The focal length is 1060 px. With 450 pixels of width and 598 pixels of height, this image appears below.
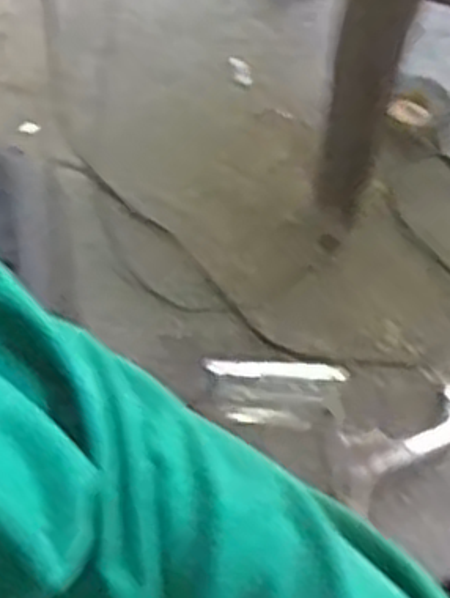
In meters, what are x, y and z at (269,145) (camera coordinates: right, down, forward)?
(0.054, -0.189, 1.303)

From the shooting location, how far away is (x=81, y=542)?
1.028ft

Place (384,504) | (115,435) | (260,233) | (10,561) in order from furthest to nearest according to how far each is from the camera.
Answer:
(260,233), (384,504), (115,435), (10,561)

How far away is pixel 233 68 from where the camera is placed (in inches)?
53.15

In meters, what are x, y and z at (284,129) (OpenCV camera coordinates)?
(0.072, -0.210, 1.317)

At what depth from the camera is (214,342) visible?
1.159m

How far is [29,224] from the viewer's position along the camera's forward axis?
87.3 centimetres

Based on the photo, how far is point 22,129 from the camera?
1.298 metres

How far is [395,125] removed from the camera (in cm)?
126.7

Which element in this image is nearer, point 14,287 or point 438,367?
point 14,287

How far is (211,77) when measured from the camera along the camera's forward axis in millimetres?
1347

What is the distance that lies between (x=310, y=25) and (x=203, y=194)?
0.869 ft

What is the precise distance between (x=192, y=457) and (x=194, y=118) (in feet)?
3.301

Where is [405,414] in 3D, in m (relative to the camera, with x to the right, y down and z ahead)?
(0.184, 0.118, 1.117)

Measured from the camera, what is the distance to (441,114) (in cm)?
131.2

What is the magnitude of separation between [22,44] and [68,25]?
0.209ft

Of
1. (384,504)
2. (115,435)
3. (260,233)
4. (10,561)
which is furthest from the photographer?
(260,233)

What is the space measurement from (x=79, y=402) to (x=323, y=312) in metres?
0.883

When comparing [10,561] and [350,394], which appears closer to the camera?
[10,561]

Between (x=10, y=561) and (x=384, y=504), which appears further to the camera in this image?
(x=384, y=504)

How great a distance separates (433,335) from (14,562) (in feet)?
3.176

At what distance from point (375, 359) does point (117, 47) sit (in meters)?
0.512

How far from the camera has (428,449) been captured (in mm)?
1102
